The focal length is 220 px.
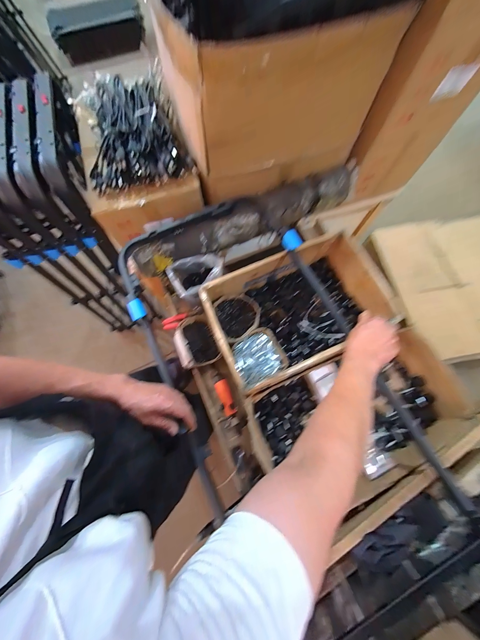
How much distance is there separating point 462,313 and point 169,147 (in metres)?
1.868

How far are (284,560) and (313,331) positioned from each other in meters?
0.642

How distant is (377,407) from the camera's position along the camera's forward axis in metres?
0.721

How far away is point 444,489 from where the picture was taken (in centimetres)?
53.3

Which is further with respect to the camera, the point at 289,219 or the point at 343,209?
the point at 343,209

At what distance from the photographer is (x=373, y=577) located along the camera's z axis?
0.484 m

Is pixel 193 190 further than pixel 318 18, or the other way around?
pixel 193 190

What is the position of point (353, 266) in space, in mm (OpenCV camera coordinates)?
(374, -176, 710)

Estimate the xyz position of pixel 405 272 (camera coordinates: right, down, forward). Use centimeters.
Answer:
(118.4, -34.1, 153.9)

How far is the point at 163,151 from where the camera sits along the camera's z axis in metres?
0.655

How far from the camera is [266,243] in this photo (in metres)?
1.143

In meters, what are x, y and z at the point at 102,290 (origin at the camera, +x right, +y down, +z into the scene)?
(-0.662, -0.141, 1.038)

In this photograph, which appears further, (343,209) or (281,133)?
(343,209)

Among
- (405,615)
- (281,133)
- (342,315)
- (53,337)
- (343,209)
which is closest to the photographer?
(405,615)

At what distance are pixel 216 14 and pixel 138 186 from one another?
435 mm

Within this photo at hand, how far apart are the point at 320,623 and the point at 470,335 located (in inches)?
64.32

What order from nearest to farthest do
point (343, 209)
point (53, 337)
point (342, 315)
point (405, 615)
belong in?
point (405, 615), point (342, 315), point (343, 209), point (53, 337)

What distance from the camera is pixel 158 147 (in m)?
0.661

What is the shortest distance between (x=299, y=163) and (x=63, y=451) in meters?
0.932

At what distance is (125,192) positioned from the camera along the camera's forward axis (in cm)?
68.5

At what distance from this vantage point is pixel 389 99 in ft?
2.015

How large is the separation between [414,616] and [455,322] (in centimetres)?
149.9

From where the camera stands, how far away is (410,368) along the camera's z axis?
75.5 centimetres
